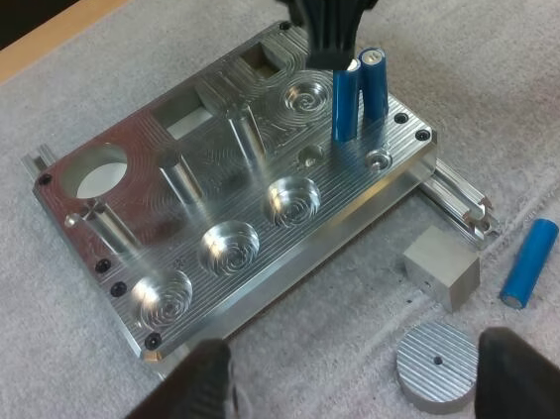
<question>If the picture loses rows of pixels from its bottom, does the grey ribbed disc at (437, 357) outlast the blue cylinder at (516, 292)?
[A] yes
[B] no</question>
<answer>B</answer>
<question>If you read the image row by row starting at the bottom edge, which of the grey ribbed disc at (437, 357) or the blue cylinder at (516, 292) comes up first?
[A] the blue cylinder
[B] the grey ribbed disc</question>
<answer>B</answer>
<question>Suppose a sheet of paper hides the photo's left half. Would most of the metal block at (443, 269) be hidden?
[A] no
[B] yes</question>
<answer>A</answer>
<question>Which half of the photo would a careless crop have to discard to lose the grey ribbed disc at (437, 357), right or left?
[A] left
[B] right</question>
<answer>B</answer>
